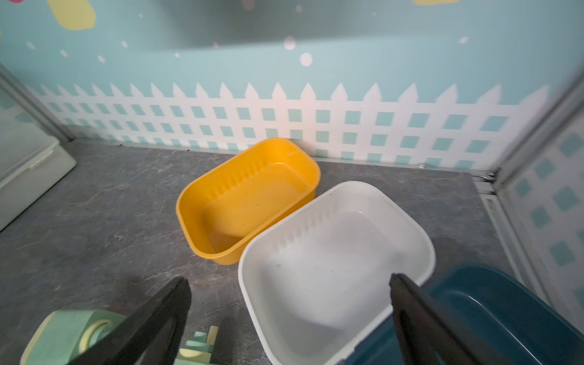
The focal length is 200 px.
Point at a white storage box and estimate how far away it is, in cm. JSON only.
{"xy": [317, 268], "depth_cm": 32.8}
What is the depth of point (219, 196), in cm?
43.6
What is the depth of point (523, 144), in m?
0.367
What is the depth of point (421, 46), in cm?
32.2
